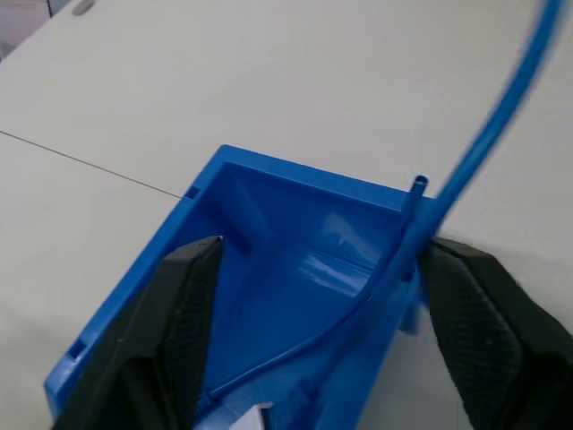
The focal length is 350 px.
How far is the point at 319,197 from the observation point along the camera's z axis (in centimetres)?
17.1

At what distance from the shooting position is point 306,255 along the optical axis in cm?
22.9

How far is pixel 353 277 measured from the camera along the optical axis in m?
0.21

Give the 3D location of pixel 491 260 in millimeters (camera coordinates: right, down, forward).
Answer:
(45, 10, 75)

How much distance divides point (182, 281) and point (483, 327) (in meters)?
0.06

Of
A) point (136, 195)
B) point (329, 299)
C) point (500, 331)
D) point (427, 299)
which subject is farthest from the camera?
point (136, 195)

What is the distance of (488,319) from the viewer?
6.6 cm

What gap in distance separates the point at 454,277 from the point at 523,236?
16.8cm

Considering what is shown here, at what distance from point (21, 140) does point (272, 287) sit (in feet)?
1.41

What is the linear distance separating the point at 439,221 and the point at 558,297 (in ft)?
0.51

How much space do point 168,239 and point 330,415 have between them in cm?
10.6

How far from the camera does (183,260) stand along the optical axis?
7.7 centimetres

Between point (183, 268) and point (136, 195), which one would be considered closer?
point (183, 268)

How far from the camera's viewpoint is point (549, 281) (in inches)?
7.63

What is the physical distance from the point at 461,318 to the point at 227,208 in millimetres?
144

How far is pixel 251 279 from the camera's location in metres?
0.23

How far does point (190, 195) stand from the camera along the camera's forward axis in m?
0.18

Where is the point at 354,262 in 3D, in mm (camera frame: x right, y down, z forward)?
(43, 29, 214)

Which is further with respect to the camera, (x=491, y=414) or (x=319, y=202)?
(x=319, y=202)

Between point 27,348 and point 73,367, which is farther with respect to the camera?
point 27,348

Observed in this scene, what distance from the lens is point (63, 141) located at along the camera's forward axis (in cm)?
42.2

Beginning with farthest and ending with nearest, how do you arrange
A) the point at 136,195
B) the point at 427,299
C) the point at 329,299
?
the point at 136,195
the point at 329,299
the point at 427,299

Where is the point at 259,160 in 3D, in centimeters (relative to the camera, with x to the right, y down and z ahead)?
(-1.2, -2.8, 18.3)
